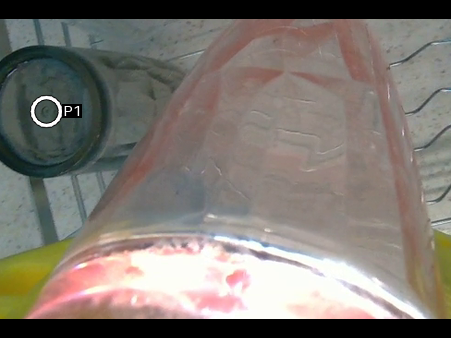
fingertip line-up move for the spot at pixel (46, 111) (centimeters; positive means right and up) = (-9, 0)
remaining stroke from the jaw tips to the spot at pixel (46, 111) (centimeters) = 8
